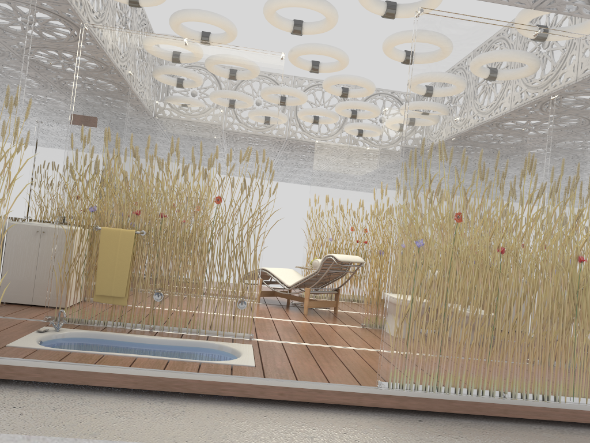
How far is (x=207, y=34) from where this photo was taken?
5657 mm

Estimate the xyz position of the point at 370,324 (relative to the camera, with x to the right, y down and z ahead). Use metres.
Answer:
(0.88, 1.20, 5.96)

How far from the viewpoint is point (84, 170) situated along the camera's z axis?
174 inches

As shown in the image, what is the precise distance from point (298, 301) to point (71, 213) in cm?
409

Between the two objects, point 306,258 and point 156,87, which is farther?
point 306,258

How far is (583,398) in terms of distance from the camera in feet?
11.7

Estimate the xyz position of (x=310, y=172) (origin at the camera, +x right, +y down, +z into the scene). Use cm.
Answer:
(41, -134, 1387)

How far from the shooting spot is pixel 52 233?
504 centimetres

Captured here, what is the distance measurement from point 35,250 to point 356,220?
5.01 m

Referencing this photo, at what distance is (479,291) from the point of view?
350 centimetres

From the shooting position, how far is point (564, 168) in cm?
359

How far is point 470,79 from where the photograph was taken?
353 cm

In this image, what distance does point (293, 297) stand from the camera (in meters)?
7.07

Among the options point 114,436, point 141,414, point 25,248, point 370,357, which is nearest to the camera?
point 114,436

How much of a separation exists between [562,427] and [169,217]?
136 inches

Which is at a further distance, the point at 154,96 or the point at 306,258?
the point at 306,258

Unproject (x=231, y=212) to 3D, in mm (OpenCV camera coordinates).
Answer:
(-568, -80, 4562)

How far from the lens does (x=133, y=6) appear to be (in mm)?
4901

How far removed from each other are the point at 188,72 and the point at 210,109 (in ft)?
1.26

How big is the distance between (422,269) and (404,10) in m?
2.41

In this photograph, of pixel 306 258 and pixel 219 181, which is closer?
pixel 219 181

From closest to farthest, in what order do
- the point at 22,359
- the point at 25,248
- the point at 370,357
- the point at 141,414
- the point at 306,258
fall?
the point at 141,414 → the point at 22,359 → the point at 370,357 → the point at 25,248 → the point at 306,258

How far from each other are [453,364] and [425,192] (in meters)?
1.18
